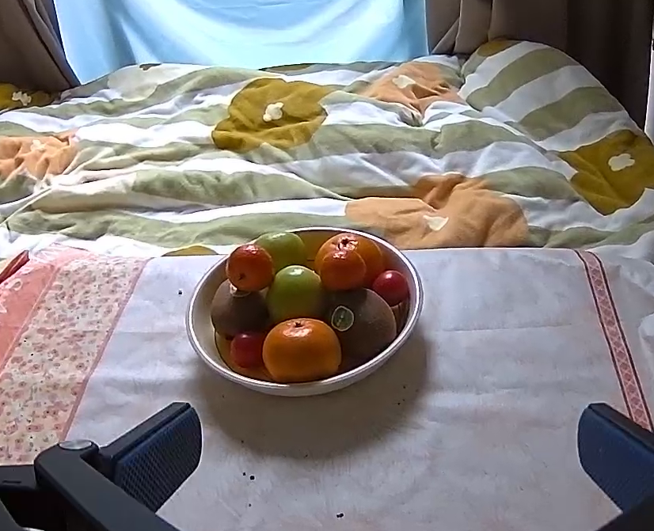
* **shallower of pixel [556, 153] and pixel [370, 53]:** Pixel [556, 153].
* **lens-to-pixel [65, 190] distance:** 110.7cm.
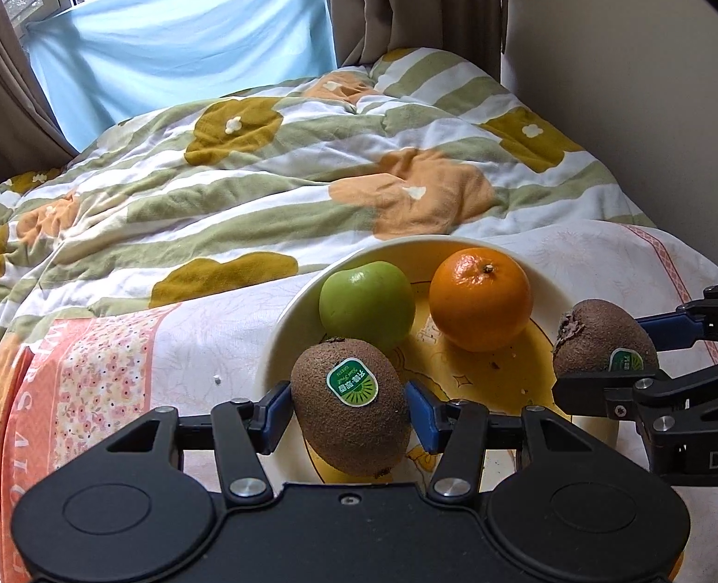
* **shallower of pixel [421, 216] and pixel [146, 432]:** Pixel [146, 432].
* **lens-to-pixel [447, 308] distance:** 18.3cm.
